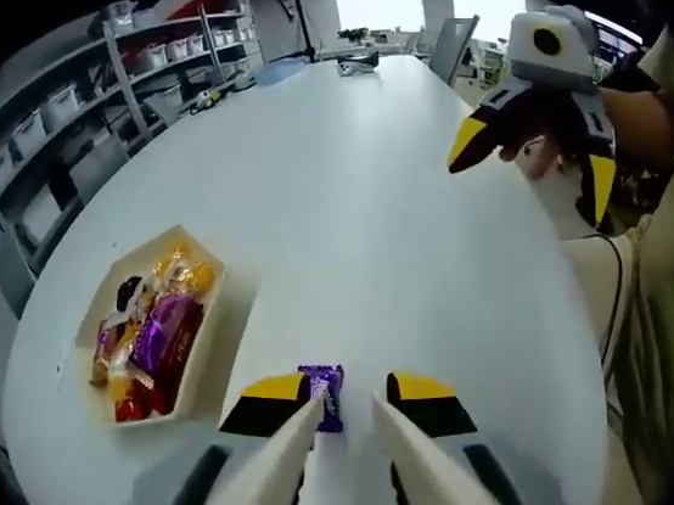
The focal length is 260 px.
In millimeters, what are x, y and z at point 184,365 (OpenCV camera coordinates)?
(-113, 81, 151)

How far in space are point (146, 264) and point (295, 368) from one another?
205mm

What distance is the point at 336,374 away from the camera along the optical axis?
13.3 centimetres

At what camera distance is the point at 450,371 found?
5.16 inches

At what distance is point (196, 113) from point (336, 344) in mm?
1230

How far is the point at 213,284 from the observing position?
191mm

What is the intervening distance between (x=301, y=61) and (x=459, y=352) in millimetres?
1598

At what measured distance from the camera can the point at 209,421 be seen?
0.425 ft

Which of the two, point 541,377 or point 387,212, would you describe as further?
point 387,212

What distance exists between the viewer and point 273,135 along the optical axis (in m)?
0.428

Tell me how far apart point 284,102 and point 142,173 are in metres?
0.431

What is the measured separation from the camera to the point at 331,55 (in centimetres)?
234.9

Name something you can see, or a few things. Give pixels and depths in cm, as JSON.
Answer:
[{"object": "white table", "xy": [352, 201], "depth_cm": 25.1}]

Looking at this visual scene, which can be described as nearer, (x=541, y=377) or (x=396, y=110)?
(x=541, y=377)

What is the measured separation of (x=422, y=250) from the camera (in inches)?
7.72

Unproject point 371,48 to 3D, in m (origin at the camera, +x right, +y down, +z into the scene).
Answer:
(0.370, -2.337, 2.224)

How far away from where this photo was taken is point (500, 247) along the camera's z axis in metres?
0.183

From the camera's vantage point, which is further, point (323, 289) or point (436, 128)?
point (436, 128)
